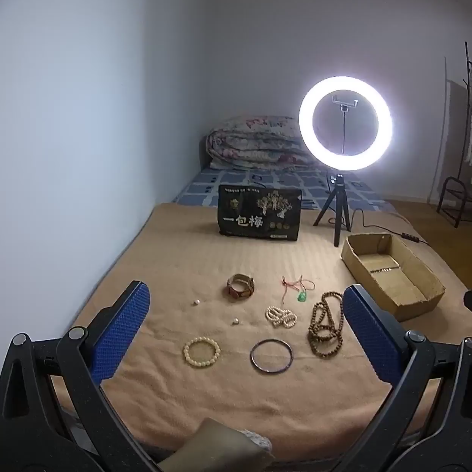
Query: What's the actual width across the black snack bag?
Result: about 143 millimeters
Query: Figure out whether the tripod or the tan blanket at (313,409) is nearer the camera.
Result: the tan blanket
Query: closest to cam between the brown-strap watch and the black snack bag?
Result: the brown-strap watch
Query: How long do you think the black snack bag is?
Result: about 231 millimeters
